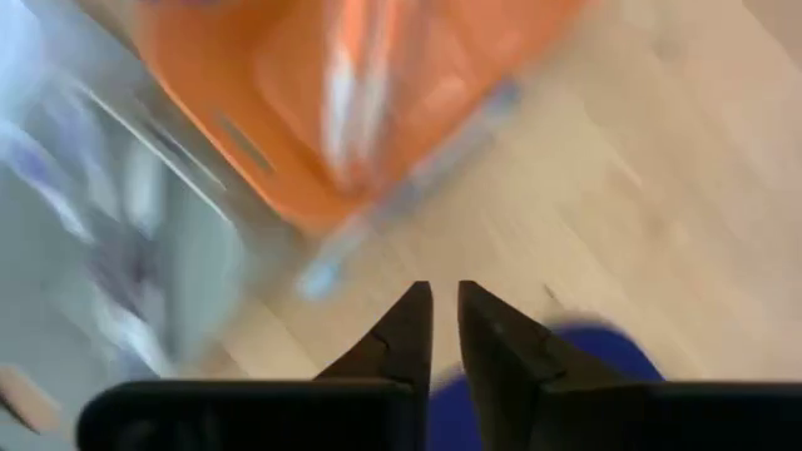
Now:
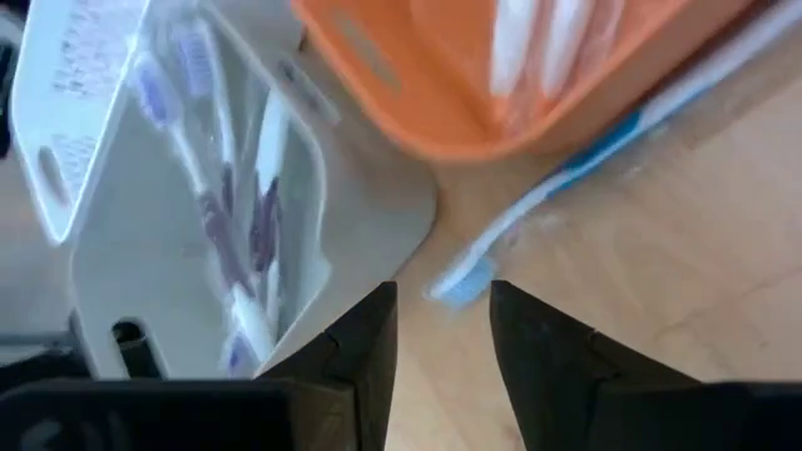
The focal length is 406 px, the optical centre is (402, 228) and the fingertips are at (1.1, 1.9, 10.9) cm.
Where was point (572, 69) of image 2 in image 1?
[376, 147]
